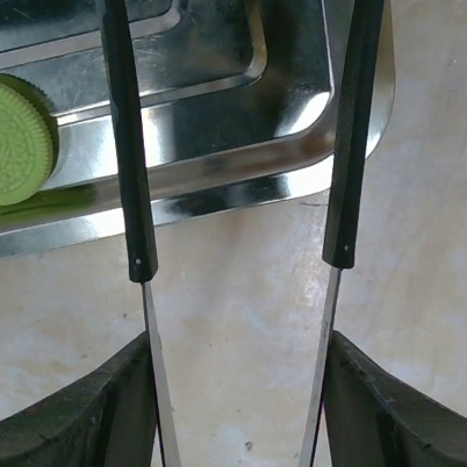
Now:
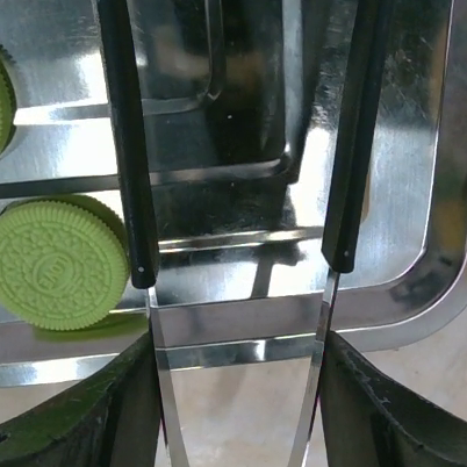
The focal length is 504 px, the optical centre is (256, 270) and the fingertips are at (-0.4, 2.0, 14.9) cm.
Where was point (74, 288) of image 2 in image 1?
[4, 160]
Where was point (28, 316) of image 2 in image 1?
out of view
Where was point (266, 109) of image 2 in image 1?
out of view
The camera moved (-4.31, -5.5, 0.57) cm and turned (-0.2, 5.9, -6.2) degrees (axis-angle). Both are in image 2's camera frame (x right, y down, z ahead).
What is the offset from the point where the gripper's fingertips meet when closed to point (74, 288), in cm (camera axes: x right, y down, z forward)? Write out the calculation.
In image 1: (4, 160)
Lens distortion: small
Corrected for the turn = (4, 160) rotated by (0.2, -5.9, 6.2) degrees = (-50, 121)
Disparity in y = 121 - 288 = -167 px
Pixels from centre = 121 - 270 = -149 px
Depth = (focal length * move down - pixels from centre * move ahead) / disparity = (504 * (-5.5) - (-149) * 0.57) / (-167) = (-2772 - (-84.93)) / (-167) = -2687.07 / (-167) = 16.1 cm
Right of the camera = (x - centre x) * depth / focal length = (74 - 256) * 16.1 / 504 = -5.8 cm
Down from the camera = (y - centre y) * depth / focal length = (288 - 270) * 16.1 / 504 = 0.6 cm
Offset = (right, down, depth) - fingertips = (-5.8, 0.6, 16.1) - (-0.4, 2.0, 14.9) = (-5.4, -1.4, 1.2) cm
Between the fingers? no
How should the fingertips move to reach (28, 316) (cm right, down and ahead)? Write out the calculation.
In image 1: out of view, so can't triangulate
Depth by eye ~ 16.2 cm
Right of the camera = (x - centre x) * depth / focal length = (28 - 256) * 16.2 / 504 = -7.3 cm
Down from the camera = (y - centre y) * depth / focal length = (316 - 270) * 16.2 / 504 = 1.5 cm
Offset = (right, down, depth) - fingertips = (-7.3, 1.5, 16.2) - (-0.4, 2.0, 14.9) = (-6.9, -0.5, 1.3) cm
Between the fingers? no
